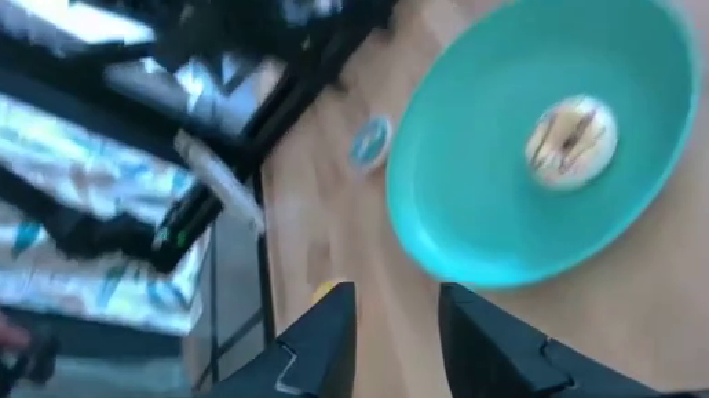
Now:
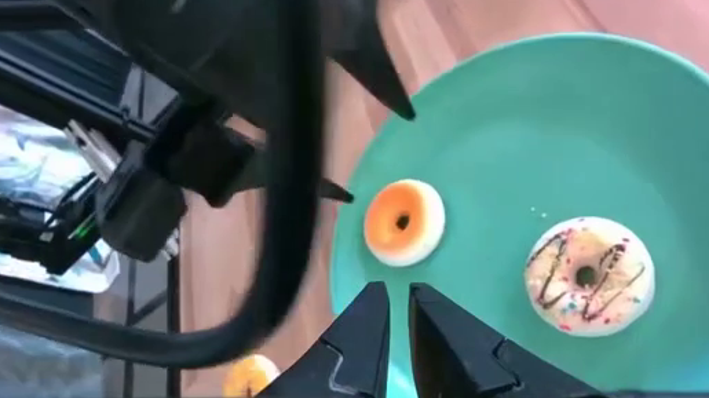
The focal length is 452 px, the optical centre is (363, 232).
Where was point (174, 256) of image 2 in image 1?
[261, 237]
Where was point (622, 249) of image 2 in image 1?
[591, 118]
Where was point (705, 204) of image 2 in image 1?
[654, 77]
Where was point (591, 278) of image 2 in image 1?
[575, 144]
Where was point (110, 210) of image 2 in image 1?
moved
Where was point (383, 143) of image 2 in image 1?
[420, 99]
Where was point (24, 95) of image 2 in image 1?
[148, 115]
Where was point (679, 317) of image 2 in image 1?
[643, 159]
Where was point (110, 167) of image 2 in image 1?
[210, 166]
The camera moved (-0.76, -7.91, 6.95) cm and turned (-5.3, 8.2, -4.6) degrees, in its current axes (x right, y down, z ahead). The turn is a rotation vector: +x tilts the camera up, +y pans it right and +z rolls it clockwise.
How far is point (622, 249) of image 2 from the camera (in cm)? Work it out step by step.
Same point in image 1: (591, 118)
Lens distortion: small
With the camera's turn undone = (591, 118) rotated by (5.3, -8.2, 4.6) degrees = (529, 96)
Parallax in y = 96 - 249 = -153 px
Pixels from centre = 96 - 232 = -136 px
Depth = (focal length * move down - pixels from centre * move ahead) / parallax = (452 * (-7.91) - (-136) * 6.95) / (-153) = (-3575.32 - (-945.2)) / (-153) = -2630.12 / (-153) = 17.2 cm
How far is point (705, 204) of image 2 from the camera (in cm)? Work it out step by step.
Same point in image 1: (654, 77)
Lens distortion: small
With the camera's turn undone = (654, 77) rotated by (5.3, -8.2, 4.6) degrees = (590, 64)
Parallax in y = 64 - 204 = -140 px
Pixels from centre = 64 - 232 = -168 px
Depth = (focal length * move down - pixels from centre * move ahead) / parallax = (452 * (-7.91) - (-168) * 6.95) / (-140) = (-3575.32 - (-1167.6)) / (-140) = -2407.72 / (-140) = 17.2 cm
